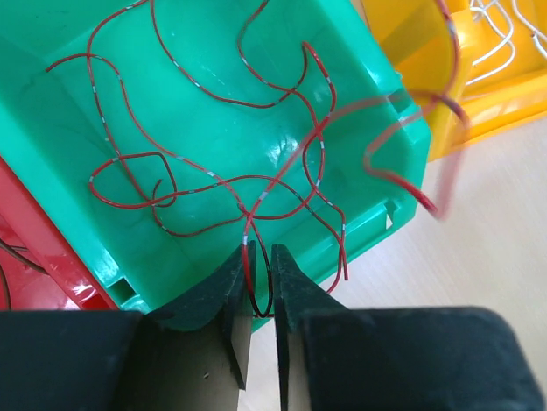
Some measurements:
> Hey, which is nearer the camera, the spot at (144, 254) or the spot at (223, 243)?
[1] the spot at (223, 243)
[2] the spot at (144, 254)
[2] the spot at (144, 254)
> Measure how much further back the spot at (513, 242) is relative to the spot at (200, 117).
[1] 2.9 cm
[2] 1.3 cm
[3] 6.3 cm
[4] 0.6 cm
[1] 2.9 cm
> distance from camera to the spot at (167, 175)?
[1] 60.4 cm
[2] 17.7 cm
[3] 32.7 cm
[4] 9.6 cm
[2] 17.7 cm
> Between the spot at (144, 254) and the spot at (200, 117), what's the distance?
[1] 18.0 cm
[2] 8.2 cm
[2] 8.2 cm
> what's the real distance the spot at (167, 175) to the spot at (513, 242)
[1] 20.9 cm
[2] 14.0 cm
[1] 20.9 cm
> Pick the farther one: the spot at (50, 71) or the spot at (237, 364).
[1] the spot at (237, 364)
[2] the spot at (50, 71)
[2] the spot at (50, 71)
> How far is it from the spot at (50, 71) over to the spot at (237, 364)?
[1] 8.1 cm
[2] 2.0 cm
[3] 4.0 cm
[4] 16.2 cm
[4] 16.2 cm
